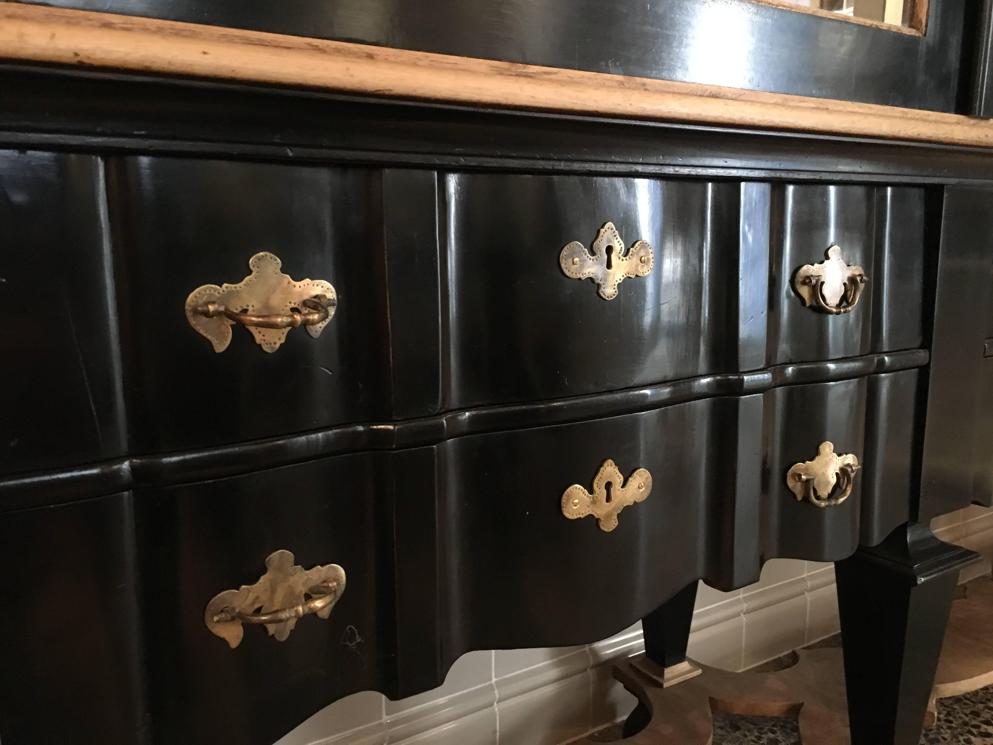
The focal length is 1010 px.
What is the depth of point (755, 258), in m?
0.843
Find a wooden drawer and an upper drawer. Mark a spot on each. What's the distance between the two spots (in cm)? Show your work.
Wooden drawer: pixel (663, 530), depth: about 84.5 cm
Upper drawer: pixel (675, 281), depth: about 81.4 cm
Offset across the image: about 20.5 cm
Depth offset = 84.5 - 81.4 = 3.1 cm
Total distance = sqrt(offset across the image^2 + depth offset^2) = sqrt(20.5^2 + 3.1^2) = 20.7 cm
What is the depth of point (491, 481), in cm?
75.9
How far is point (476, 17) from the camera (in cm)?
71.1
